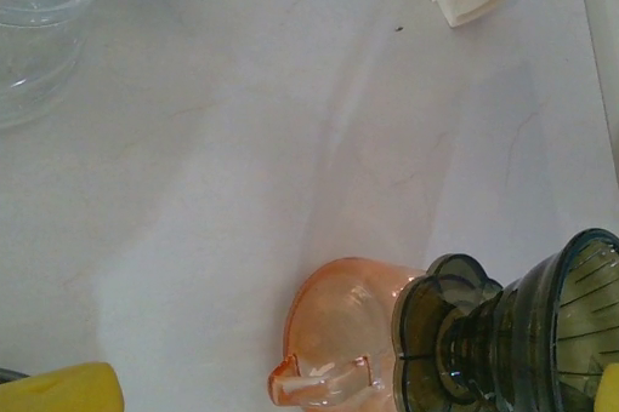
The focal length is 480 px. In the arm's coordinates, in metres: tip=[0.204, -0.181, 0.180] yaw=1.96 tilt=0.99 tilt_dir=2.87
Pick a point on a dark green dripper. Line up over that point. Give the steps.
Dark green dripper: at (516, 355)
Where the gripper would land: (105, 365)
Error right in the picture ≈ 0.097 m
Error up in the picture ≈ 0.002 m
Picture right, in the arm's axes = (cos(yaw), sin(yaw)) = (cos(1.96), sin(1.96)) = (-0.379, 0.925)
Picture up, in the arm's axes = (-sin(yaw), cos(yaw)) = (-0.925, -0.379)
Move = error right * picture right + error up * picture up = 0.097 * (-0.379, 0.925) + 0.002 * (-0.925, -0.379) = (-0.039, 0.089) m
Goal = tip + move = (0.204, -0.181) + (-0.039, 0.089) = (0.165, -0.092) m
Length of the move = sqrt((-0.039)^2 + 0.089^2) = 0.097 m
Already lined up (within 0.02 m)? 0.097 >= 0.02, so no
